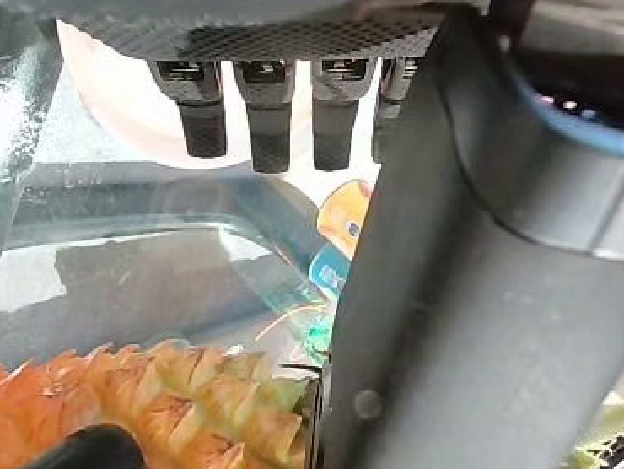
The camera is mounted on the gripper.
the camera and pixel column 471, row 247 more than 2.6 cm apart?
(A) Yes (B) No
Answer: A
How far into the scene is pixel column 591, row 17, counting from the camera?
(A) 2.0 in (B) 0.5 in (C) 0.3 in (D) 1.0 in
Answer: A
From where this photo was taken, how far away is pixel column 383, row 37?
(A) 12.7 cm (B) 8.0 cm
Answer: B
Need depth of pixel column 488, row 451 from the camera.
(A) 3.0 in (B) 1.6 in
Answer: A
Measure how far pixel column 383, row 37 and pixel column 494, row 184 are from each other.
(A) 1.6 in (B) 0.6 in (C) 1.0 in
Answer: A
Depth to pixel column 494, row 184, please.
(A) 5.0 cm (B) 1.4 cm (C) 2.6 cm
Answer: A
